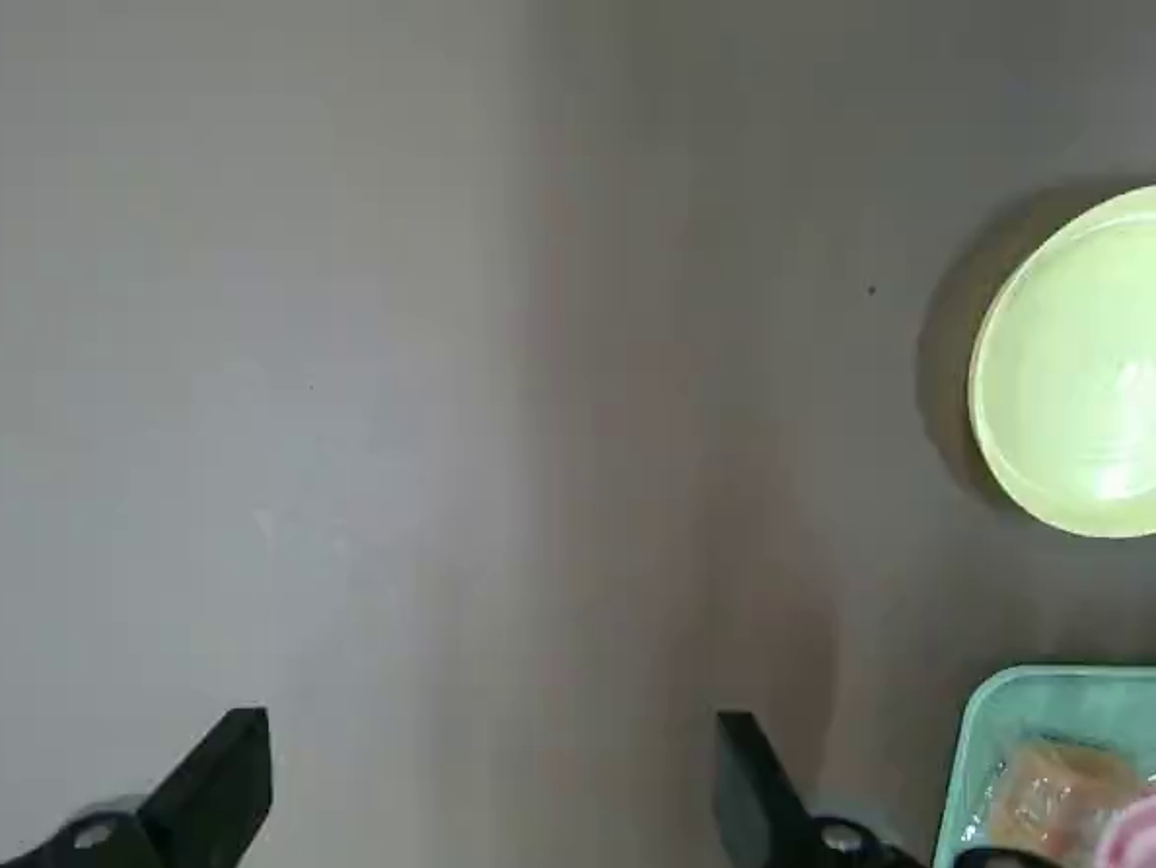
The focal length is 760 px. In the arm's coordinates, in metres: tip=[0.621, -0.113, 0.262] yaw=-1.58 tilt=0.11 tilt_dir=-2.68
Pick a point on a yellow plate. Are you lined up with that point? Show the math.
Yellow plate: pixel (1063, 368)
Where the gripper would land: (504, 461)
Error right in the picture ≈ 0.307 m
Error up in the picture ≈ 0.048 m
Picture right, in the arm's axes = (cos(yaw), sin(yaw)) = (cos(-1.58), sin(-1.58)) = (-0.009, -1.000)
Picture up, in the arm's axes = (-sin(yaw), cos(yaw)) = (1.000, -0.009)
Move = error right × picture right + error up × picture up = 0.307 × (-0.009, -1.000) + 0.048 × (1.000, -0.009) = (0.045, -0.307) m
Target = tip + move = (0.621, -0.113) + (0.045, -0.307) = (0.666, -0.420) m
Length of the move = √(0.045² + (-0.307)²) = 0.310 m
Lined up (within 0.02 m)? 0.310 ≥ 0.02, so no
